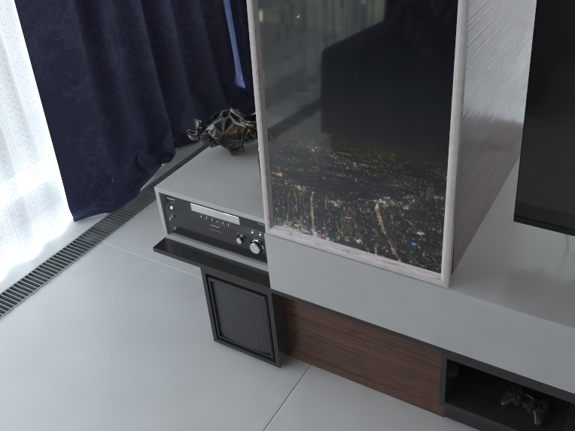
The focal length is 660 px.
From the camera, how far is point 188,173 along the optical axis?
2050 millimetres

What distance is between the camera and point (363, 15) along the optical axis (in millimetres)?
1310

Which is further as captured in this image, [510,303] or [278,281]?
[278,281]

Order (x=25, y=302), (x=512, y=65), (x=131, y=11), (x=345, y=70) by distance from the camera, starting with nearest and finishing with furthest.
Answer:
(x=345, y=70)
(x=512, y=65)
(x=25, y=302)
(x=131, y=11)

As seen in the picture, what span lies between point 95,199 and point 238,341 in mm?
1072

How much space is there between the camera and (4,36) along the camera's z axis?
2338 mm

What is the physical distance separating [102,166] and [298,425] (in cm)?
145

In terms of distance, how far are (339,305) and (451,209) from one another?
1.55 feet

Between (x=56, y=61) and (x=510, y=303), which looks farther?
(x=56, y=61)

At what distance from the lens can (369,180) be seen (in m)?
1.51

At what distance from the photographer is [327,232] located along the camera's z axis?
1.66 m

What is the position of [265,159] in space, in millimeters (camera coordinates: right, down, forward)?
(-55, -139, 1636)

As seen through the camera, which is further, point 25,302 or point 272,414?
point 25,302

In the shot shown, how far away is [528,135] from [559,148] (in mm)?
70

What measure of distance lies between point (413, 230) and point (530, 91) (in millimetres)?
399

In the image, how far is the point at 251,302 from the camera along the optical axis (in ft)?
6.43

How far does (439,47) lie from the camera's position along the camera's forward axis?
1.26 meters

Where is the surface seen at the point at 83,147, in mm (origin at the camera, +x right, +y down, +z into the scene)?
(-824, -275, 2708)

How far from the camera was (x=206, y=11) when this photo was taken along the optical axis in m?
3.18

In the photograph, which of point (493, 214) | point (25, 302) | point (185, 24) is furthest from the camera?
point (185, 24)

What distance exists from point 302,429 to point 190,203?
702 mm

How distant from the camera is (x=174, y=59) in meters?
2.98

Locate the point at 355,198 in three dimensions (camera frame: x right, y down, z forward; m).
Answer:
(0.16, -0.04, 1.56)
